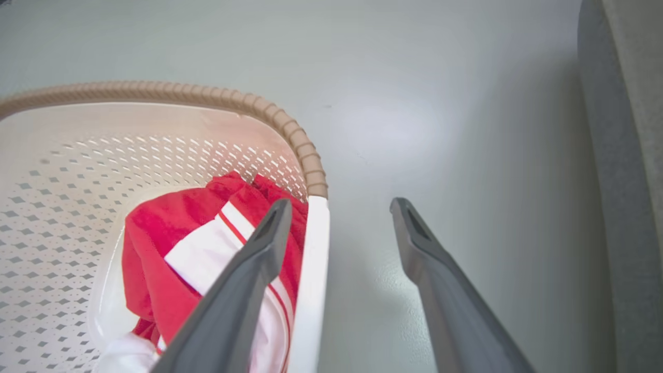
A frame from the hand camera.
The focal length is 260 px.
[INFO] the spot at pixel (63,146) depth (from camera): 19.2cm
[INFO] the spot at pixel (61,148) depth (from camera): 19.2cm
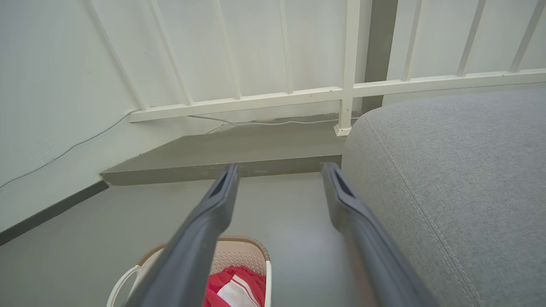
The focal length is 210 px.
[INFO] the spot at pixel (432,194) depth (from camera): 24.4cm
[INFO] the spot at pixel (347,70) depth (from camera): 69.0cm
